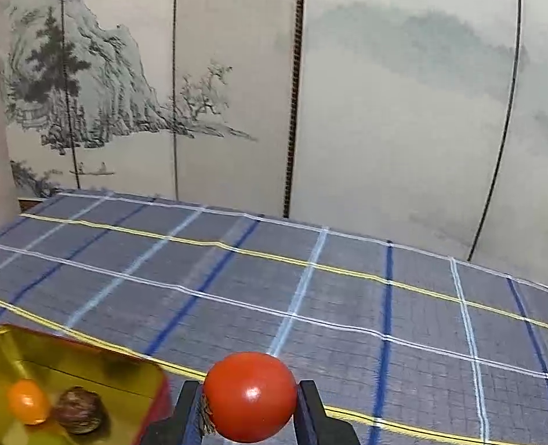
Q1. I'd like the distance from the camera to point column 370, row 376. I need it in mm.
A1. Depth: 292mm.

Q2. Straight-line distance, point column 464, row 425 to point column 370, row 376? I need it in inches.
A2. Around 3.9in, point to point.

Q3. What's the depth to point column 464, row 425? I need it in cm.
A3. Around 24.0cm.

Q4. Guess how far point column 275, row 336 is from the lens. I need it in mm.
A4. 333mm or so.

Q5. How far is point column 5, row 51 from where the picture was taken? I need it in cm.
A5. Point column 5, row 51 sits about 119.0cm away.

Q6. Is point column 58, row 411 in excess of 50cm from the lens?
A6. No.

